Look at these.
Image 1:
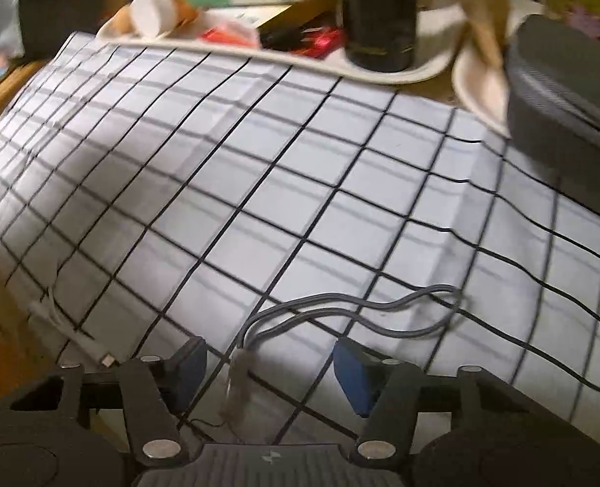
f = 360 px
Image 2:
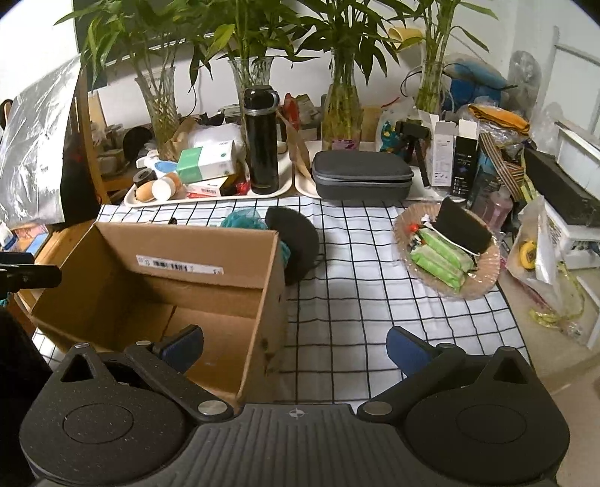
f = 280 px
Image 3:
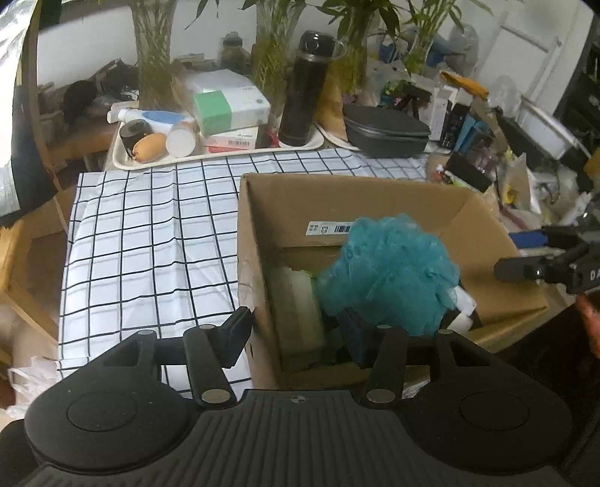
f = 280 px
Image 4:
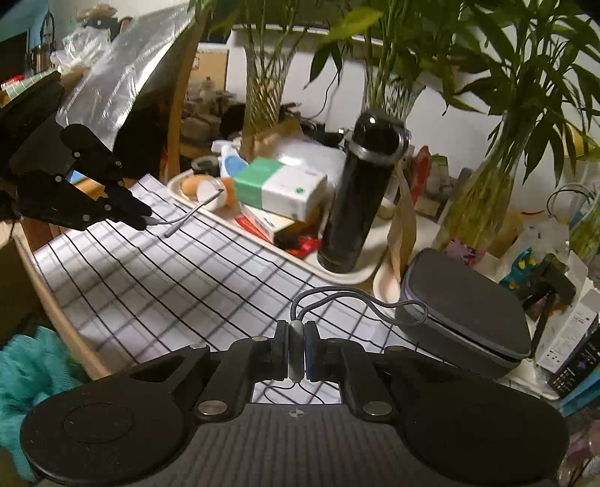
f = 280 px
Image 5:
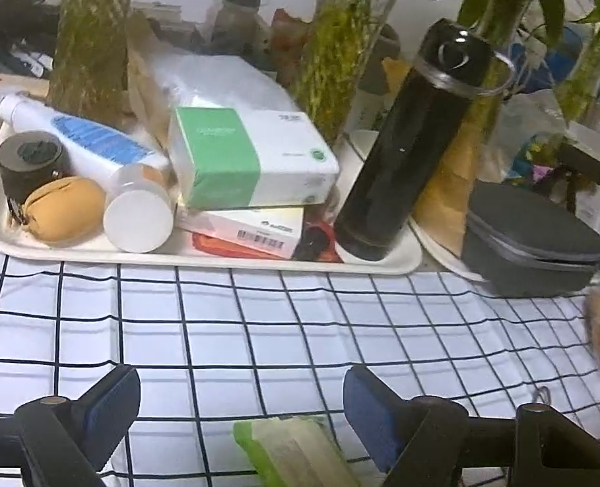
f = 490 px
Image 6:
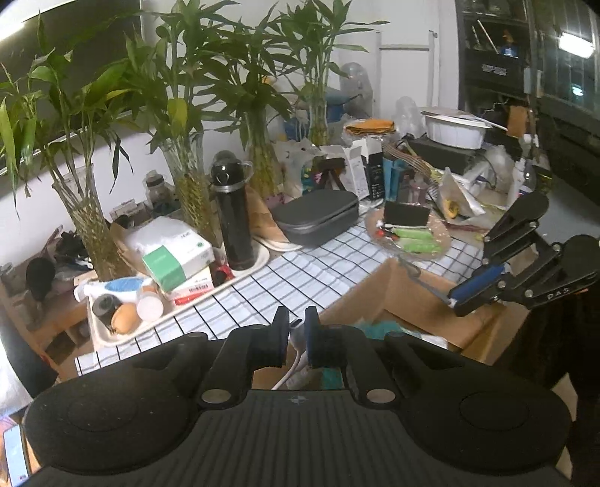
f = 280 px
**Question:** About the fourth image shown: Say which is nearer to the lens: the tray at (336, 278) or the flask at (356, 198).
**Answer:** The closer one is the flask.

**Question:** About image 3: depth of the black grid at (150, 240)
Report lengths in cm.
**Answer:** The depth is 35.0 cm.

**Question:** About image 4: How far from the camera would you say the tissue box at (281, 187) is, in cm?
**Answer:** It's 42.9 cm away.

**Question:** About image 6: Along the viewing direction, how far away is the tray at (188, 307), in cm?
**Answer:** Roughly 52.5 cm.

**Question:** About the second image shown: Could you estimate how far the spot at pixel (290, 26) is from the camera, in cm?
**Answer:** About 51.3 cm from the camera.

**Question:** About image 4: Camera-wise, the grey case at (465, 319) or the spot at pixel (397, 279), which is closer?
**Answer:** It's the grey case at (465, 319).

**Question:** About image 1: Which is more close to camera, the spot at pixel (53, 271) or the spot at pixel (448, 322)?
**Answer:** The nearer one is the spot at pixel (448, 322).

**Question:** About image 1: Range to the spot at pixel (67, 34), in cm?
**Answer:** About 50.6 cm from the camera.

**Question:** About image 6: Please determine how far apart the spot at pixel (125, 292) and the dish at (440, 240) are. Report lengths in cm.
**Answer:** Close to 75.6 cm.

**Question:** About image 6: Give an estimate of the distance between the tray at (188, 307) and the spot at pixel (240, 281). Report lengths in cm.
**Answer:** Approximately 12.8 cm.

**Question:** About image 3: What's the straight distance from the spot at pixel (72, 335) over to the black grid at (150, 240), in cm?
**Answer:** 17.3 cm or so.

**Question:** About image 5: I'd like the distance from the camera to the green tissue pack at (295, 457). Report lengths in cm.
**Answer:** Close to 27.7 cm.

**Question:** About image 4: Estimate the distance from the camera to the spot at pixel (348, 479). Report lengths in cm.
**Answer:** That's 3.7 cm.

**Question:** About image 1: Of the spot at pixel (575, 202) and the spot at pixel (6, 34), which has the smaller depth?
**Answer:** The spot at pixel (575, 202) is closest.

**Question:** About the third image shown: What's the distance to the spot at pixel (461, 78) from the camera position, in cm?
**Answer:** Its depth is about 71.6 cm.

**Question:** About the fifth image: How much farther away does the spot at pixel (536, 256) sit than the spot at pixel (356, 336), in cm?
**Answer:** 7.7 cm farther.

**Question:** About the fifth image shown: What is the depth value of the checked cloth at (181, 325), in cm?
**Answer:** The camera is 35.1 cm from the checked cloth at (181, 325).

